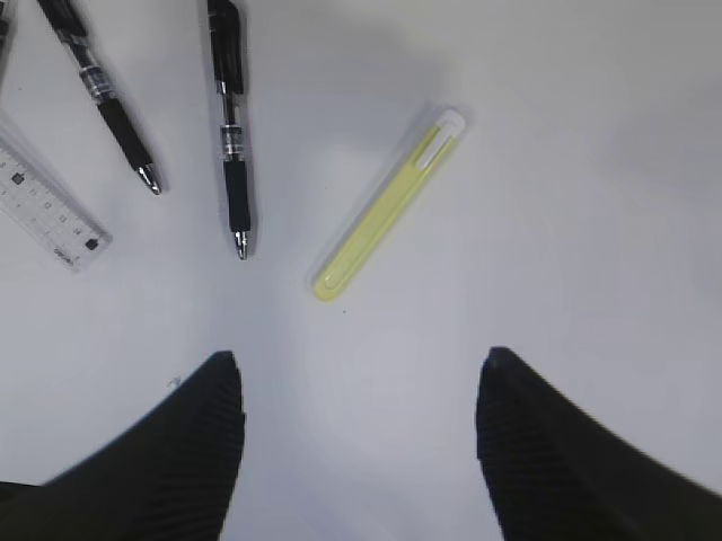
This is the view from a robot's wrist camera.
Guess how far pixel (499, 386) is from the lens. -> In camera coordinates, pixel (499, 386) has a depth of 10.2cm.
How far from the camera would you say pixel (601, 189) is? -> From the viewpoint of this photo, pixel (601, 189) is 31.5cm away.
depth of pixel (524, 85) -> From where the picture was taken, pixel (524, 85) is about 30.8cm away.
